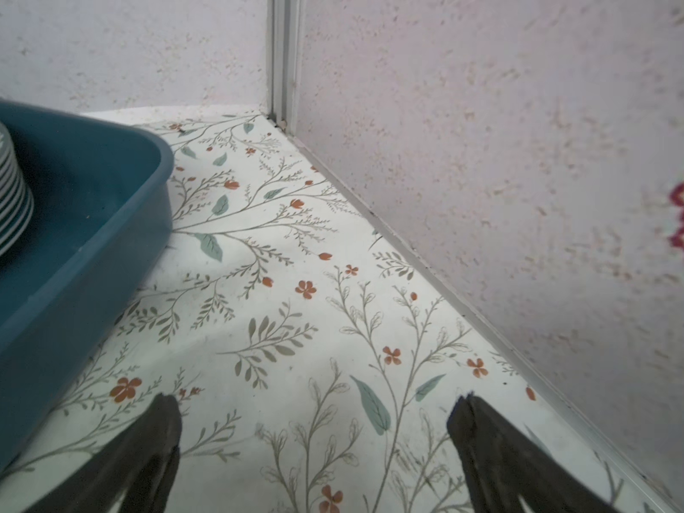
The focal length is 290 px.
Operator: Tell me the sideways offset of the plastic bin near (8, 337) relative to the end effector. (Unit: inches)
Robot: That's 4.5 inches to the left.
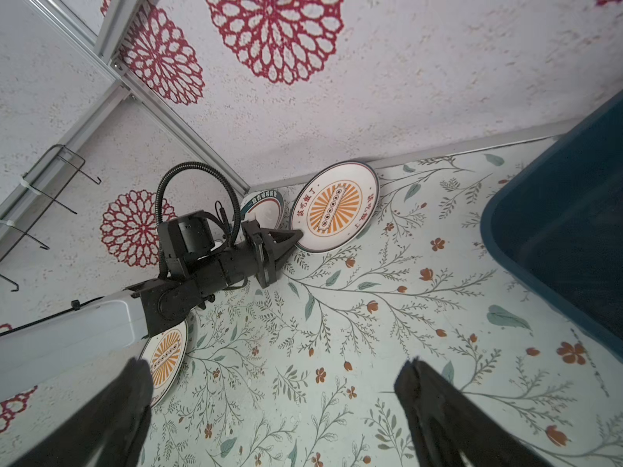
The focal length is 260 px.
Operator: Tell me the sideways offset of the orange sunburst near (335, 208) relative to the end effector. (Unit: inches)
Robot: That's 3.9 inches to the right.
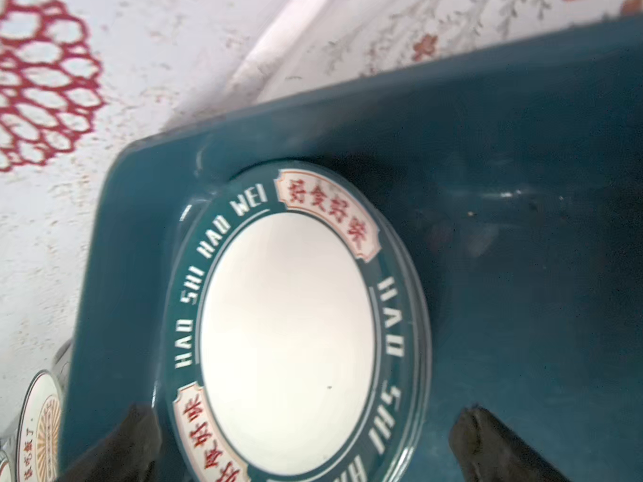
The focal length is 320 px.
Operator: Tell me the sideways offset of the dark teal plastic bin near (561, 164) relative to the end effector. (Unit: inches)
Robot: That's 3.8 inches to the right.
